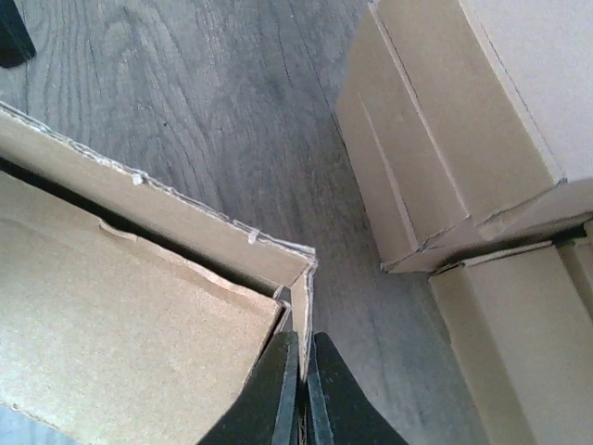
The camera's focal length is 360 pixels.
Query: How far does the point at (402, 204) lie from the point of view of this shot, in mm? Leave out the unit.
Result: 287
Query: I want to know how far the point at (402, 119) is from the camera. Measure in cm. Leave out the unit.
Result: 26.4
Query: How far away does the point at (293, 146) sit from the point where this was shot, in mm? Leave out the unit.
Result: 365
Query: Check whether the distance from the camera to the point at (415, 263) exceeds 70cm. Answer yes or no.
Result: No
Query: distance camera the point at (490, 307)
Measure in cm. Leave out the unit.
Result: 28.0
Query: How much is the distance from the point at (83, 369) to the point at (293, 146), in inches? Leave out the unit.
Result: 11.5
